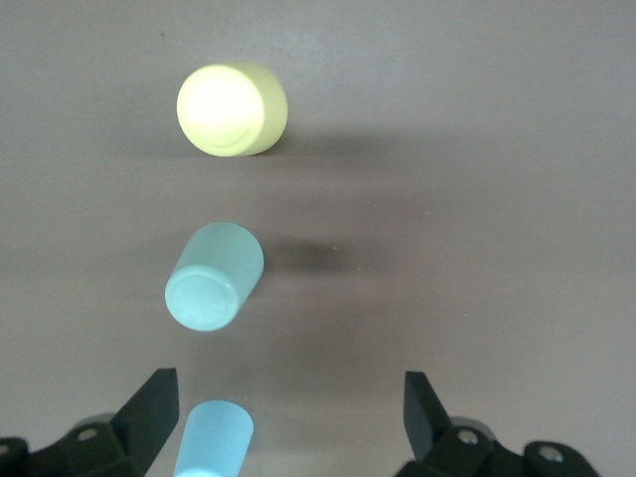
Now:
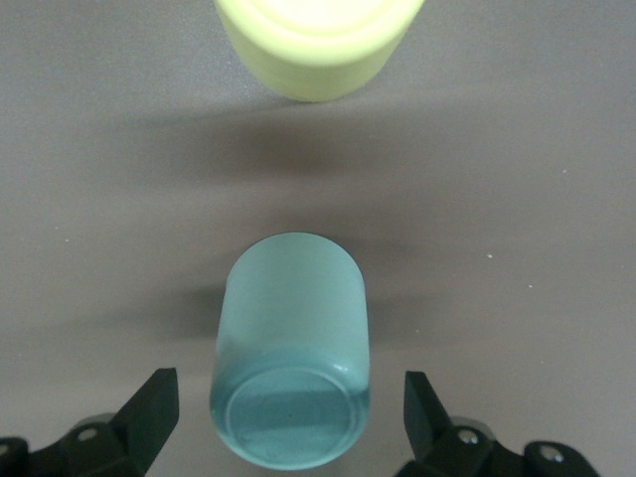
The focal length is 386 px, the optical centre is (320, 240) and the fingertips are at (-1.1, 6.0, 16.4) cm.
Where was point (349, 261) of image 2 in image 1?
[254, 244]
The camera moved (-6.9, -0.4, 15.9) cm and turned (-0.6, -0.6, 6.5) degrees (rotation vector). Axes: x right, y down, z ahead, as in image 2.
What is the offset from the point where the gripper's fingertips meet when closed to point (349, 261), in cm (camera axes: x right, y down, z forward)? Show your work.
Match in image 1: (254, 244)
Lens distortion: small
Corrected for the turn = (254, 244) rotated by (0.6, 0.6, -6.5) degrees = (259, 247)
Disparity in x = 259 - 349 = -90 px
Pixels from centre = 259 - 320 = -61 px
Depth = (focal length * move right - pixels from centre * move ahead) / disparity = (386 * (-6.9) - (-61) * 15.9) / (-90) = (-2663.4 - (-969.9)) / (-90) = -1693.5 / (-90) = 18.8 cm
Right of the camera = (x - centre x) * depth / focal length = (349 - 320) * 18.8 / 386 = 1.4 cm
Down from the camera = (y - centre y) * depth / focal length = (261 - 240) * 18.8 / 386 = 1.0 cm
From the fingertips = (right, down, depth) - fingertips = (1.4, 1.0, 18.8) - (-1.1, 6.0, 16.4) = (2.5, -5.0, 2.4) cm
If I closed now, would that point be between the fingertips? no
